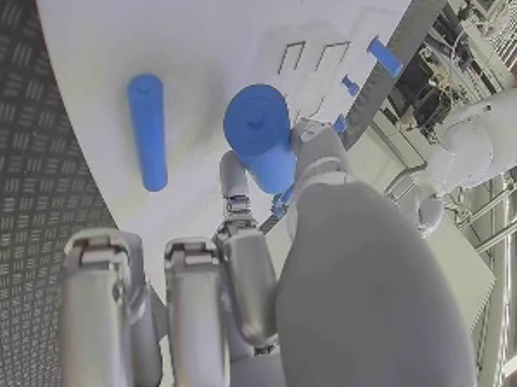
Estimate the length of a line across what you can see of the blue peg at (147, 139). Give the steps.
Real size ≈ 4.7 cm
Edges: (145, 74), (150, 190)
Size in pixels = √((150 - 145)² + (190 - 74)²) = 116 px
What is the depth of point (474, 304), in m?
1.021
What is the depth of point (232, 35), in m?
0.104
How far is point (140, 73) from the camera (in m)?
0.080
